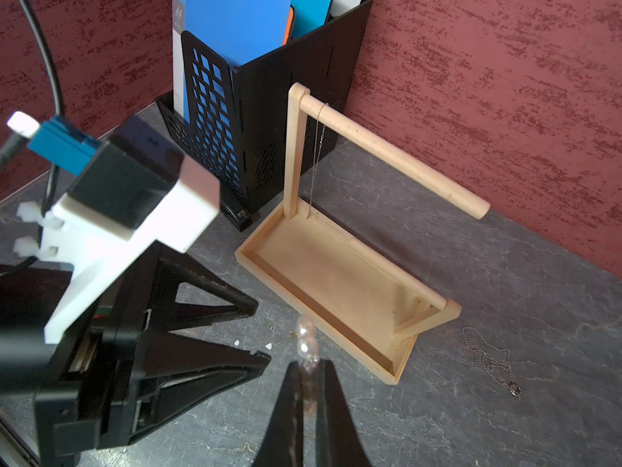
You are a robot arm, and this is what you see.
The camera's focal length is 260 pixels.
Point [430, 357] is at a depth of 16.8 inches.
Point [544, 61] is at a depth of 14.8 inches.
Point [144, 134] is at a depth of 4.0 inches.
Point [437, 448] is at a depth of 14.7 inches.
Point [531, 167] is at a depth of 19.1 inches.
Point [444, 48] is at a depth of 16.9 inches.
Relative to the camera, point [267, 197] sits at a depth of 19.9 inches.
